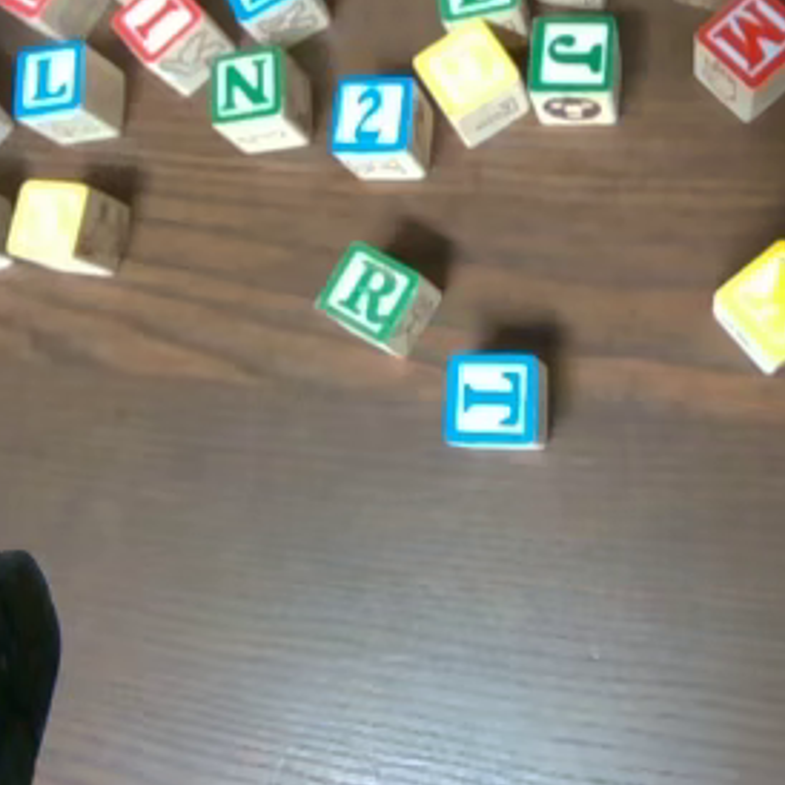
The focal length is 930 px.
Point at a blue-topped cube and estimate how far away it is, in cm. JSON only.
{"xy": [494, 385], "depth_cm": 31.0}
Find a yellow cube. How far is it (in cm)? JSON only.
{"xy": [468, 73], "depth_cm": 33.9}
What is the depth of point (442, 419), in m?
0.342
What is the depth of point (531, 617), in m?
0.320
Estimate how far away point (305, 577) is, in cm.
33.8
